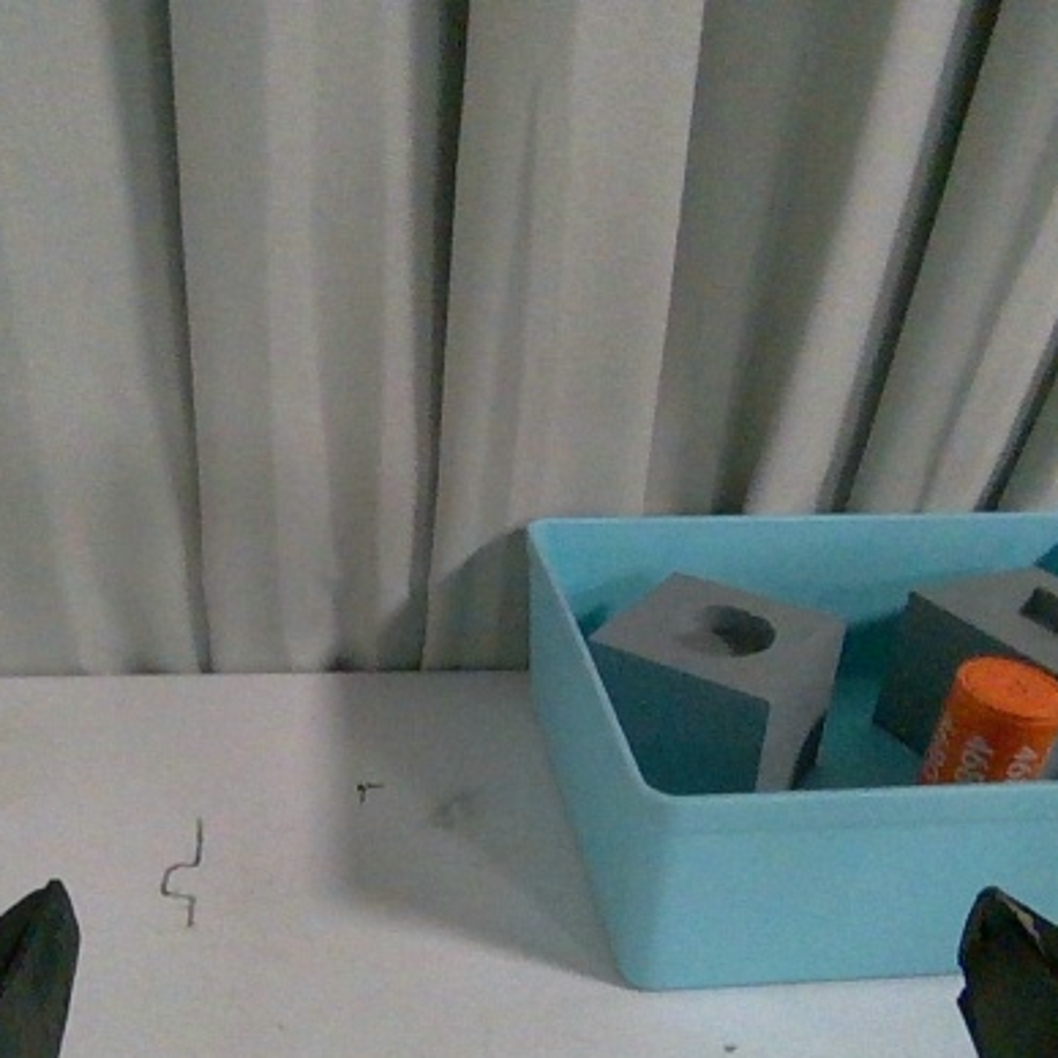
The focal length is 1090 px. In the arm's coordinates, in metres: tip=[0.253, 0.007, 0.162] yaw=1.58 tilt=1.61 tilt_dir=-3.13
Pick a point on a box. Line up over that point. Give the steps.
Box: at (734, 912)
Spot straight below the gripper: below the picture
Error right in the picture ≈ 0.123 m
Error up in the picture ≈ 0.235 m
Picture right, in the arm's axes = (cos(yaw), sin(yaw)) = (cos(1.58), sin(1.58)) = (-0.009, 1.000)
Picture up, in the arm's axes = (-sin(yaw), cos(yaw)) = (-1.000, -0.009)
Move = error right * picture right + error up * picture up = 0.123 * (-0.009, 1.000) + 0.235 * (-1.000, -0.009) = (-0.236, 0.121) m
Target = tip + move = (0.253, 0.007) + (-0.236, 0.121) = (0.017, 0.128) m
Length of the move = sqrt((-0.236)^2 + 0.121^2) = 0.265 m
Already lined up (within 0.02 m)? 0.265 >= 0.02, so no
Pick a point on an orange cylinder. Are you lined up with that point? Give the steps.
Orange cylinder: at (1007, 707)
Spot straight below the gripper: below the picture
Error right in the picture ≈ 0.242 m
Error up in the picture ≈ 0.298 m
Picture right, in the arm's axes = (cos(yaw), sin(yaw)) = (cos(1.58), sin(1.58)) = (-0.009, 1.000)
Picture up, in the arm's axes = (-sin(yaw), cos(yaw)) = (-1.000, -0.009)
Move = error right * picture right + error up * picture up = 0.242 * (-0.009, 1.000) + 0.298 * (-1.000, -0.009) = (-0.300, 0.239) m
Target = tip + move = (0.253, 0.007) + (-0.300, 0.239) = (-0.047, 0.246) m
Length of the move = sqrt((-0.300)^2 + 0.239^2) = 0.384 m
Lined up (within 0.02 m)? 0.384 >= 0.02, so no
